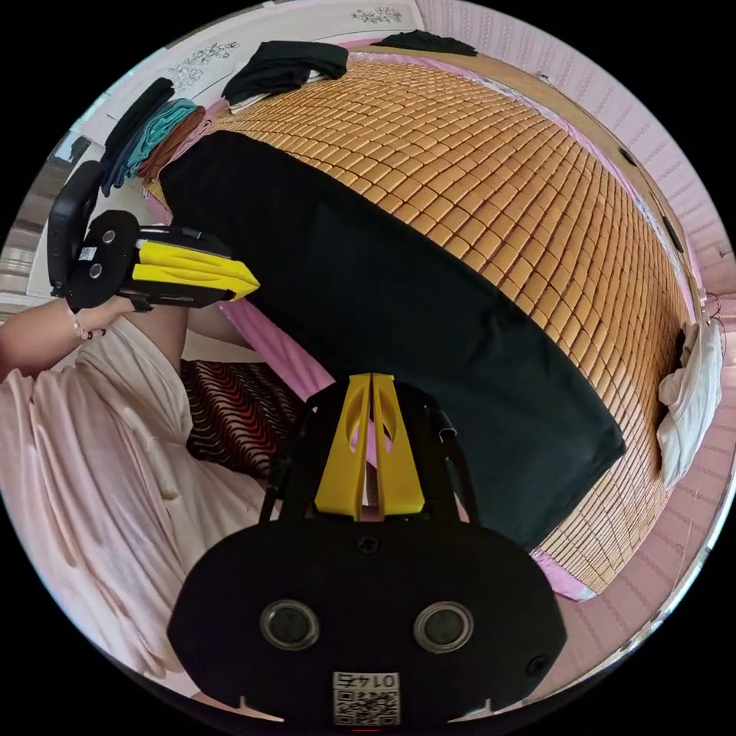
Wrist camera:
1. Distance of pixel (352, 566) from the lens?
The camera is 3.9 cm from pixel (352, 566).
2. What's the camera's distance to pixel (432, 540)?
The camera is 4.4 cm from pixel (432, 540).
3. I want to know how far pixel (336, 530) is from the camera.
It's about 4.7 cm away.
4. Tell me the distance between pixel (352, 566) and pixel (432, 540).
Roughly 2.1 cm.
